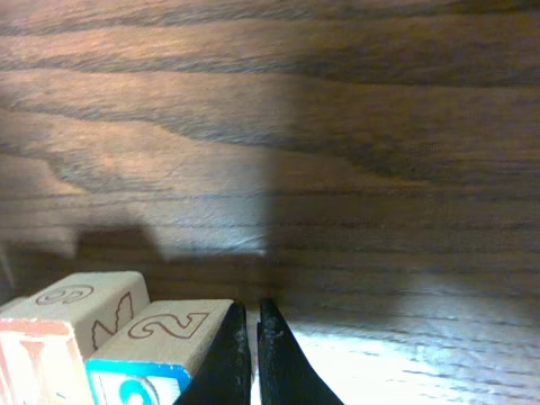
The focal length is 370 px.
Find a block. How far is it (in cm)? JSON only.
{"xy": [47, 333], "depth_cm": 8.9}
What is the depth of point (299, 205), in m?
0.09
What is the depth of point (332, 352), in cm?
9.8
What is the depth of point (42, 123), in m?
0.11
